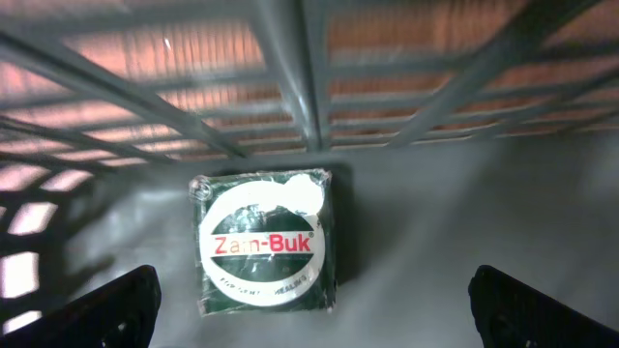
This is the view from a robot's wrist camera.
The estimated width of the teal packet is 6.2 cm.
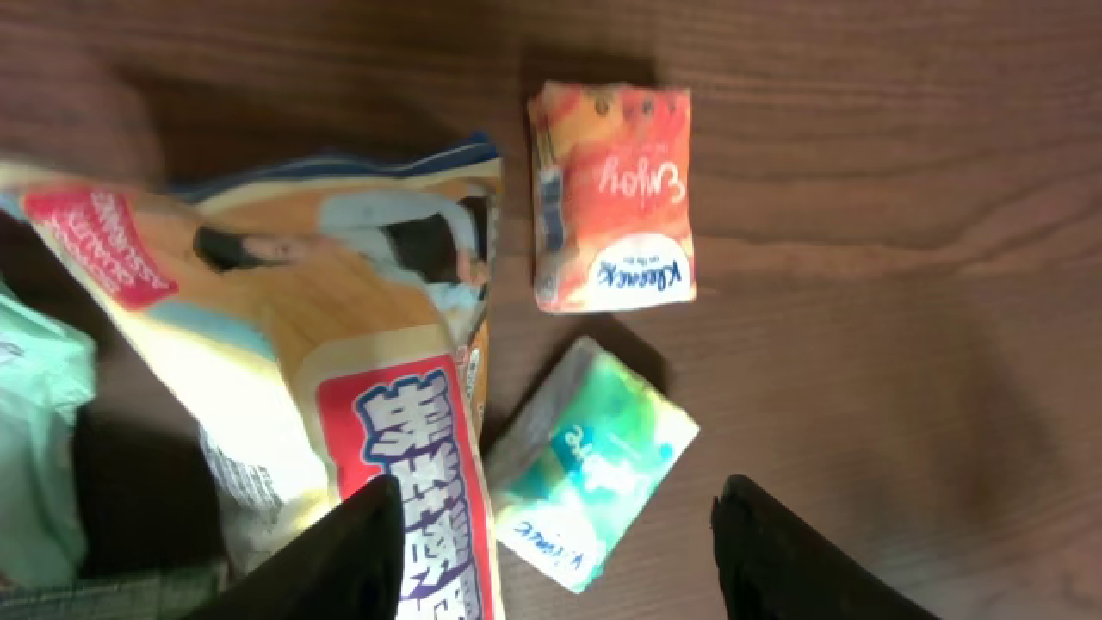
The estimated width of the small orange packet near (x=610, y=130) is 5.0 cm.
